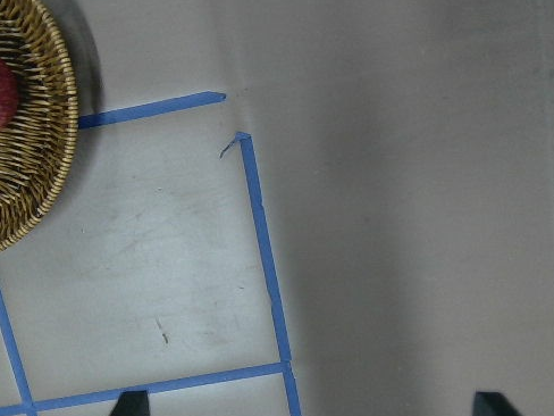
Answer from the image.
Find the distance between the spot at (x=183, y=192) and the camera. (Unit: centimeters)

42.9

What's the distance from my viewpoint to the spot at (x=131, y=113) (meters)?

0.418

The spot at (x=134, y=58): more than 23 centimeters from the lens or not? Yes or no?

yes

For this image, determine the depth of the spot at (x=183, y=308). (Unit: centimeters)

44.4

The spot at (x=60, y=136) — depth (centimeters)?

39.9

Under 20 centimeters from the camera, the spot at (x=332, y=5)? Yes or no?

no

